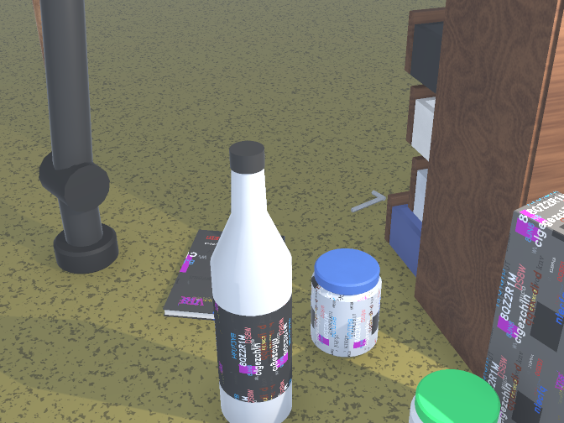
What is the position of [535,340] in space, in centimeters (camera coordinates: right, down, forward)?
(20.7, 10.5, 58.7)

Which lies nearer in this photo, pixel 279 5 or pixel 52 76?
pixel 52 76

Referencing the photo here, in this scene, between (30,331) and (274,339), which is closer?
(274,339)

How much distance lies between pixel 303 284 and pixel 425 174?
0.704 ft

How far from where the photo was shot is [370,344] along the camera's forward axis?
32.34 inches

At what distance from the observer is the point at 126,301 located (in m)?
0.92

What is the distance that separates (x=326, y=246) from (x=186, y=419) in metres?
0.36

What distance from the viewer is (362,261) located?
805 mm

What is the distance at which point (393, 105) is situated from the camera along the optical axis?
1455 mm

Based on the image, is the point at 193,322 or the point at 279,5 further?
the point at 279,5

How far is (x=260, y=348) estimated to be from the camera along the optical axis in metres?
0.68

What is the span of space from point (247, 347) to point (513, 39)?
36.6 centimetres

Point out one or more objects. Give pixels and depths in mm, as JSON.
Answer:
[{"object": "jar", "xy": [345, 302], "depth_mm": 776}, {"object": "hex key", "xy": [370, 202], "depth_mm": 1112}, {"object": "bottle", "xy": [252, 300], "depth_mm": 645}]

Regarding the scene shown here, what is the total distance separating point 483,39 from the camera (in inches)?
26.48

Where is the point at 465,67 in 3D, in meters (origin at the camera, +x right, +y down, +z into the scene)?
(0.181, -0.142, 0.710)

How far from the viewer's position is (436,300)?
0.86 meters

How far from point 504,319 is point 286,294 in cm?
19.4

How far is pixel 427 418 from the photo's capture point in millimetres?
591
